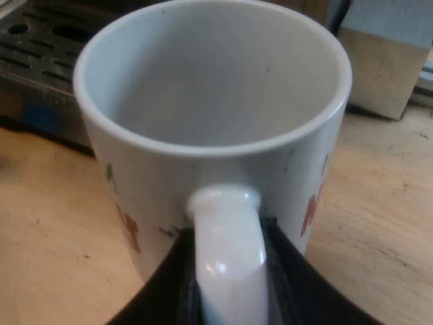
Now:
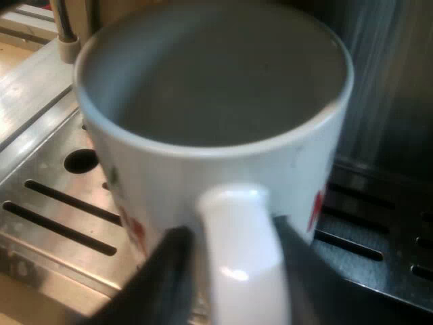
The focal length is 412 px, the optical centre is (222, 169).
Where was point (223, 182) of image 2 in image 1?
moved
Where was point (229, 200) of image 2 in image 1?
moved
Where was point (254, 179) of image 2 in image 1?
moved
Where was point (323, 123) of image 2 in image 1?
moved
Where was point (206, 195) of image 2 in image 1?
moved
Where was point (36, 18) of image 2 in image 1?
out of view
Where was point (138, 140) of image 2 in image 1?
moved
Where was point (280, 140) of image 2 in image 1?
moved
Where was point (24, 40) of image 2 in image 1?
out of view
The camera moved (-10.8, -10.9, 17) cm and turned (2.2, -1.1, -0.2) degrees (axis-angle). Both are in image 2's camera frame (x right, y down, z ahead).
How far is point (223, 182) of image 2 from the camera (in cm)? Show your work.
In image 1: it moved, so can't triangulate
Depth ≈ 10.4 cm
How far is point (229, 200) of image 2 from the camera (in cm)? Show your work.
In image 1: it moved, so can't triangulate
Depth ≈ 10.3 cm
